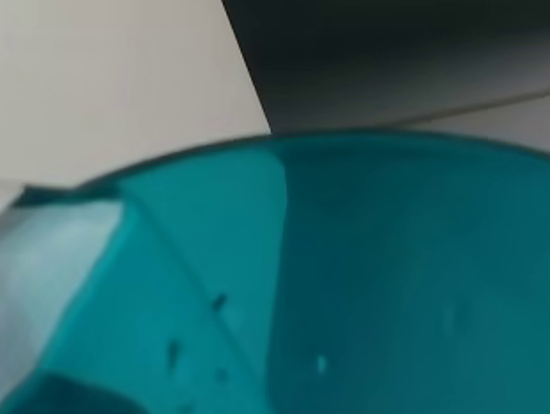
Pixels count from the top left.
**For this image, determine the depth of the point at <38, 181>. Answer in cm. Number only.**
36.0

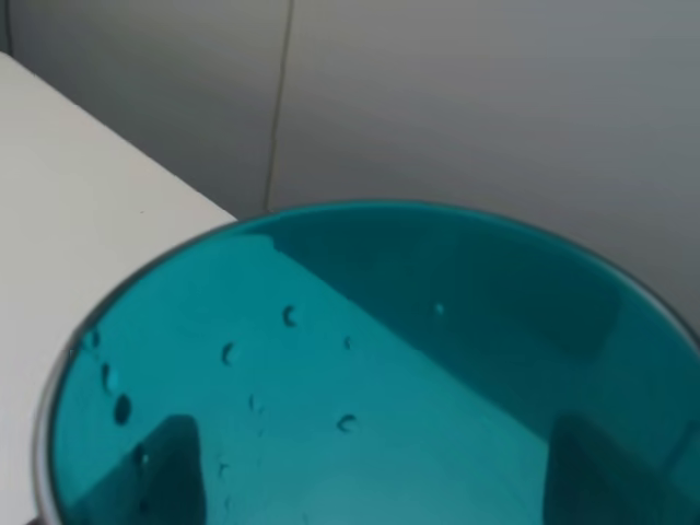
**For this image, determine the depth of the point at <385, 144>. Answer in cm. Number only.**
45.0

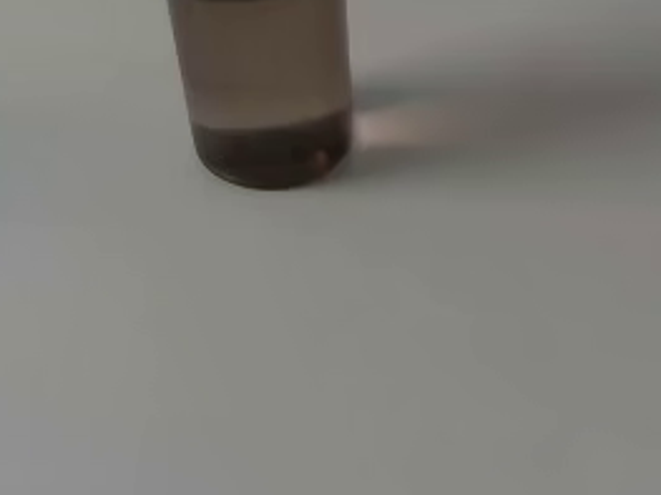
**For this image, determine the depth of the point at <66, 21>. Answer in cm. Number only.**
61.0

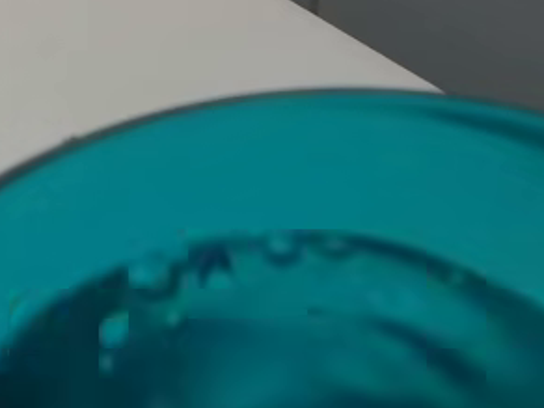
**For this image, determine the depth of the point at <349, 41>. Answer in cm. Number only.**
29.6

